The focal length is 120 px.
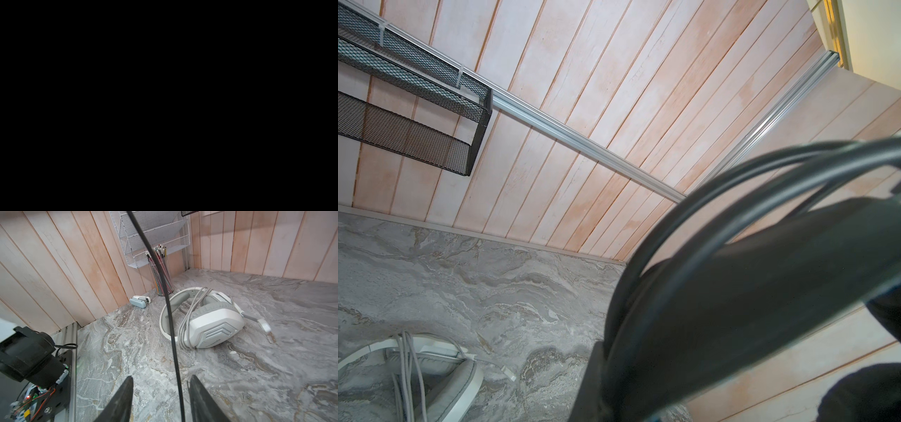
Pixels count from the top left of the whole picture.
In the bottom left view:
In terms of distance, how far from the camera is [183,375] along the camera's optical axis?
0.804ft

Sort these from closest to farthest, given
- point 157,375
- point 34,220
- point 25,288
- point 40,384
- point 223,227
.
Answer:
point 157,375
point 40,384
point 34,220
point 25,288
point 223,227

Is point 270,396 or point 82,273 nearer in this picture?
point 270,396

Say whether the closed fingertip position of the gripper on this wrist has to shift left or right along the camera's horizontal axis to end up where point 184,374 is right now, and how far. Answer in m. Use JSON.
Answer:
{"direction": "right", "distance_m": 0.051}

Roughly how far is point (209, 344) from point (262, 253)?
475mm

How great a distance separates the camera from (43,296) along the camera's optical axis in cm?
49.7

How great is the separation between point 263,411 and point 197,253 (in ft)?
2.394

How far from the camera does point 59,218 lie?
448 millimetres

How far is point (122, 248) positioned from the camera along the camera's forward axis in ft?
1.828

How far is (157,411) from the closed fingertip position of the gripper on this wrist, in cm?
16.2

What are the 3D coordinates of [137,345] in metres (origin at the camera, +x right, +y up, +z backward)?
(-0.070, -0.086, -0.349)

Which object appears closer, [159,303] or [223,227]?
[159,303]

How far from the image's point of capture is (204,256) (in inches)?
27.02

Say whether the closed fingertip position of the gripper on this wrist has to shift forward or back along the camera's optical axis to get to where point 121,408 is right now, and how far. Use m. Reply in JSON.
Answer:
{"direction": "back", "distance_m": 0.031}

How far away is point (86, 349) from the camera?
396mm

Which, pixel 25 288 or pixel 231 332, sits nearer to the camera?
pixel 231 332

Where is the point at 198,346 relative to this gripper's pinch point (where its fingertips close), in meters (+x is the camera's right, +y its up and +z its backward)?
(0.080, -0.013, -0.156)

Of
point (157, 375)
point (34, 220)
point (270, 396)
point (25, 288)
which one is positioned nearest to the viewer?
point (270, 396)

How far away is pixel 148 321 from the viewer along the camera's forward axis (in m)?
0.428

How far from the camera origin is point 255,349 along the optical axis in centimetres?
24.8

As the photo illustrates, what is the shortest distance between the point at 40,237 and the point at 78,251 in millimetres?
119

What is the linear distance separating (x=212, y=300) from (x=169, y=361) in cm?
16.8

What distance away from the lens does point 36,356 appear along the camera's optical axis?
25.5 centimetres

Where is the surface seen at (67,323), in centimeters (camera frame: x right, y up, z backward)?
(-45.2, -4.4, -57.7)

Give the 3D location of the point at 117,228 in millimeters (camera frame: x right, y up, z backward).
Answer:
(-190, 353, -523)

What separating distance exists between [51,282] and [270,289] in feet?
2.689

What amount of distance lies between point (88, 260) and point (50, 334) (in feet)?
1.208
